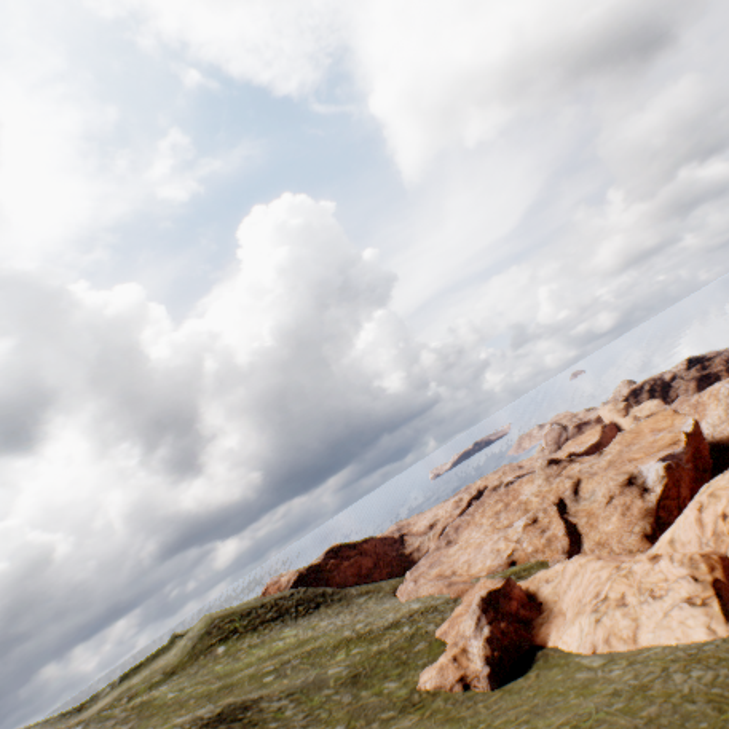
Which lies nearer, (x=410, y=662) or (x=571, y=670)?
(x=571, y=670)

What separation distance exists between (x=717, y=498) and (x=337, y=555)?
5763 cm

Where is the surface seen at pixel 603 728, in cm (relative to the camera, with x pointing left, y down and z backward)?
(-726, 1094, -1593)

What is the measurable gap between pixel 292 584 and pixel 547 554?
3893 cm

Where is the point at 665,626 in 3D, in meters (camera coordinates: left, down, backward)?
(-13.44, 11.60, -23.07)

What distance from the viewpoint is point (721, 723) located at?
1450 centimetres

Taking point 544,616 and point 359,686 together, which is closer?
point 359,686

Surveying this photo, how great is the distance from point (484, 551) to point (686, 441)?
76.6 feet

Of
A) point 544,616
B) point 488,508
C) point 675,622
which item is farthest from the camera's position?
point 488,508

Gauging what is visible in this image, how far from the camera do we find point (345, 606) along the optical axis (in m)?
57.5

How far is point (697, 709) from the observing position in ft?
51.1

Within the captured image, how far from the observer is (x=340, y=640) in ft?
137

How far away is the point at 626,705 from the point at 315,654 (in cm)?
2776

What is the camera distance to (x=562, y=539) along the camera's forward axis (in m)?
47.0

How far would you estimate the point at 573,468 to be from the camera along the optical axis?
70.6 meters

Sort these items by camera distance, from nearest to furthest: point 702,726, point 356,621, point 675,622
point 702,726 → point 675,622 → point 356,621

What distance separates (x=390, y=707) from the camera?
2620 centimetres

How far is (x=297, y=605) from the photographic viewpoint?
60917mm

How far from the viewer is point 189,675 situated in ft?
168

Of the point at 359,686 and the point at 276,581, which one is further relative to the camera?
the point at 276,581

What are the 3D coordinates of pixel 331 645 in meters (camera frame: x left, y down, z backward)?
(2.47, 21.67, -41.15)

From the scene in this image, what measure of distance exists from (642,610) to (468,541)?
1481 inches

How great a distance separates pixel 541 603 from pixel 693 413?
54.4 m
